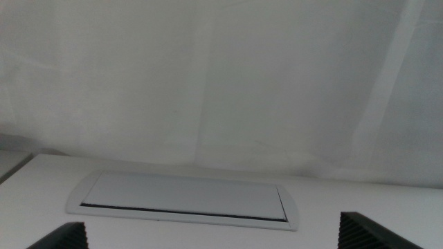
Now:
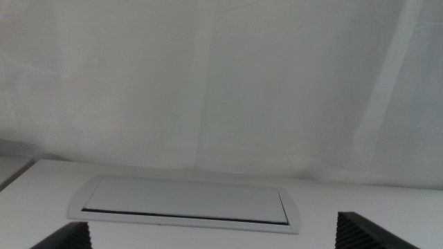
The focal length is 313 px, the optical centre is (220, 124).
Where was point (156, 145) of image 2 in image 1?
[156, 141]
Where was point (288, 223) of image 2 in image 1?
[286, 220]
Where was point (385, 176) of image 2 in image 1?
[384, 174]
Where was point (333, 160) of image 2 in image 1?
[333, 158]
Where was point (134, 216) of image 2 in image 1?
[133, 211]
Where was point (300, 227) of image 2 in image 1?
[298, 224]
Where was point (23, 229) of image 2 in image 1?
[21, 223]
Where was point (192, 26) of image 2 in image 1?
[193, 21]
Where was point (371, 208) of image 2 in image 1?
[370, 206]
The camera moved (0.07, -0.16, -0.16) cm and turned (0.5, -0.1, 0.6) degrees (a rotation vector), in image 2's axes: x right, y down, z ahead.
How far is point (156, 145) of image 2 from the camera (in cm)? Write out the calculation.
Match in image 1: (156, 141)
Lens distortion: small
Without the rotation = (156, 141) rotated by (-0.5, 0.1, -0.6) degrees = (157, 144)
Parallax in x = 157 − 156 = 1 px, too small to triangulate
Estimated depth ≈ 56.7 cm
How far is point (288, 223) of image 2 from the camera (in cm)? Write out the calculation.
Match in image 1: (286, 220)
Lens distortion: small
Without the rotation = (286, 220) rotated by (-0.5, 0.1, -0.6) degrees = (288, 222)
Parallax in y = 222 − 223 = -1 px, too small to triangulate
Estimated depth ≈ 46.0 cm
